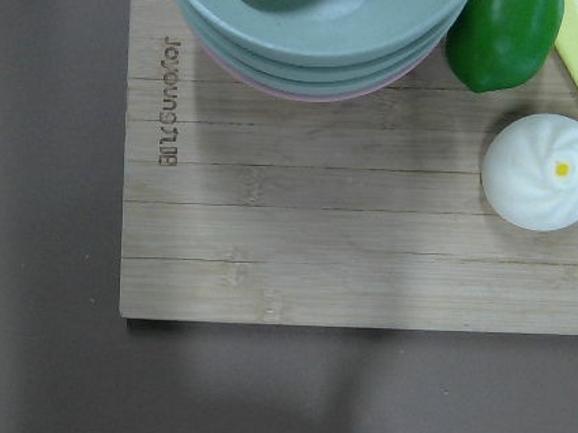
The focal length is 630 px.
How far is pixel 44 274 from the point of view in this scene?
0.354 metres

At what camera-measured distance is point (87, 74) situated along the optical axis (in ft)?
1.166

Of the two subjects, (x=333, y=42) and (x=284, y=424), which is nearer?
(x=333, y=42)

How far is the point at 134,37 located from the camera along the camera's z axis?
1.126 feet

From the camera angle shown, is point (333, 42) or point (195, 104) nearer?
point (333, 42)

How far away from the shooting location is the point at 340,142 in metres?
0.341

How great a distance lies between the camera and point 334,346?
35.1 cm

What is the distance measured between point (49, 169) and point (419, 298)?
21.8cm

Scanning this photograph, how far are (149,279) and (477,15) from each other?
21.3 centimetres

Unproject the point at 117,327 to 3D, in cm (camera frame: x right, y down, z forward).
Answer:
(-9.7, 6.3, 35.3)

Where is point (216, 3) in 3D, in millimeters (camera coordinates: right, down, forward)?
(-31, -90, 268)

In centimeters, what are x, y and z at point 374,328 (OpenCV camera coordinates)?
(4.7, 6.3, 35.1)

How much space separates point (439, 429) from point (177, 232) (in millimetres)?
181

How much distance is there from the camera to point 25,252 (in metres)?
0.355

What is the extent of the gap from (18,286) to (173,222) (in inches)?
3.90

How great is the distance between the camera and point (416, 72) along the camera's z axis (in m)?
0.340

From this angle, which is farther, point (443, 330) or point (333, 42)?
point (443, 330)

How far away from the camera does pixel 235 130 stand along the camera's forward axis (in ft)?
1.118

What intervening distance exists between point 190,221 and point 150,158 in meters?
0.040

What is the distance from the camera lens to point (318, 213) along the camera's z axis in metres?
0.341

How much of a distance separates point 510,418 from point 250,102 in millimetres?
225
